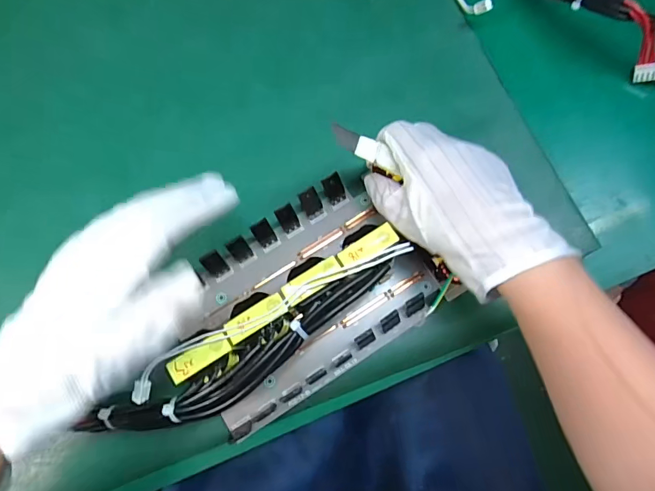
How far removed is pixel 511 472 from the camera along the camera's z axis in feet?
1.34

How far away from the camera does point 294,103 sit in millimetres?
394

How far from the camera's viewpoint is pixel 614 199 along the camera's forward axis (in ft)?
1.20

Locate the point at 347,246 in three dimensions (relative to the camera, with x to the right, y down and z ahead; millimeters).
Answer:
(14, 1, 307)

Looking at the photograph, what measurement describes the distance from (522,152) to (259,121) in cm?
24.1

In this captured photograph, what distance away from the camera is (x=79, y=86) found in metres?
0.39

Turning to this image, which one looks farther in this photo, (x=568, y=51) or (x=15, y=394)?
(x=568, y=51)

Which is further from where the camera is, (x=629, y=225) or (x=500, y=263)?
(x=629, y=225)

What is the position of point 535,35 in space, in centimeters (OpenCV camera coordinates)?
(19.2, -19.4, 39.1)

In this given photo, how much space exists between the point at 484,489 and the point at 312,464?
0.17 m

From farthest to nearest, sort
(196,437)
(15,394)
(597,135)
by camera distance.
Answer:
(597,135) → (196,437) → (15,394)

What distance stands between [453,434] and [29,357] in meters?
0.35

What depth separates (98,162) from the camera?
0.38 metres

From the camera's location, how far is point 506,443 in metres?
0.41

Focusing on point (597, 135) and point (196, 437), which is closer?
point (196, 437)

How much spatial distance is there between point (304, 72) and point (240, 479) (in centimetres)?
38.8

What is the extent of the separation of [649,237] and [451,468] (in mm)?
268

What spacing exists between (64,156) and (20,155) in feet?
0.15

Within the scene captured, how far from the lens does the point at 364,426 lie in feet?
1.30

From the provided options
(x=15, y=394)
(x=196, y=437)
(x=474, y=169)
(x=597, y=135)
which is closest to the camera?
(x=15, y=394)

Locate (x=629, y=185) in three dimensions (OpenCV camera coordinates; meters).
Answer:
(0.264, -0.052, 0.370)

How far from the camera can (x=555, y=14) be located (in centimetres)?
38.6

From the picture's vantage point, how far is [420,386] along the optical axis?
1.270 ft
